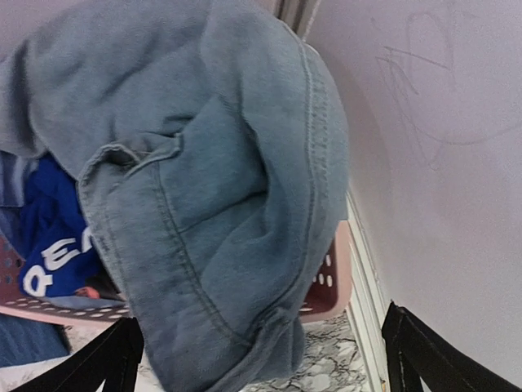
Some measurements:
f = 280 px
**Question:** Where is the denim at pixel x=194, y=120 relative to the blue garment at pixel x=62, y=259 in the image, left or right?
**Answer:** right

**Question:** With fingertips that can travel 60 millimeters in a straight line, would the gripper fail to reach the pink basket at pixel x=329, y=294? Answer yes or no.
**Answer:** yes

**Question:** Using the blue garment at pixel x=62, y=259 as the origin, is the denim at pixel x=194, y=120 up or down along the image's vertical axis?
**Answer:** up

